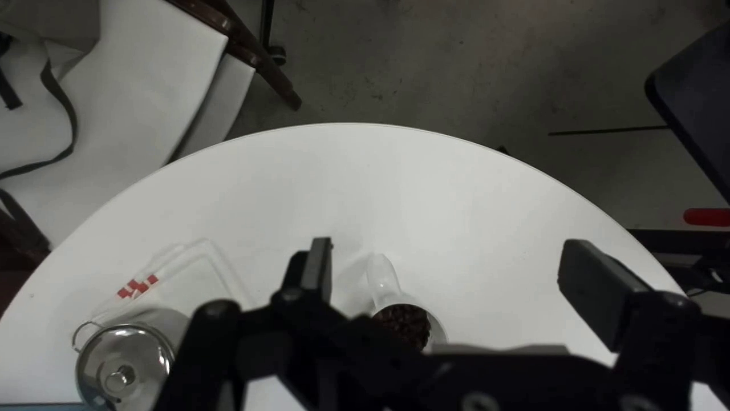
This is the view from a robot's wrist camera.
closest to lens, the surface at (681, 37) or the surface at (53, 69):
the surface at (53, 69)
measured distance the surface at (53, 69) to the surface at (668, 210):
1.54 m
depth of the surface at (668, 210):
1.25 m
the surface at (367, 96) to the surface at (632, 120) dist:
0.81 m
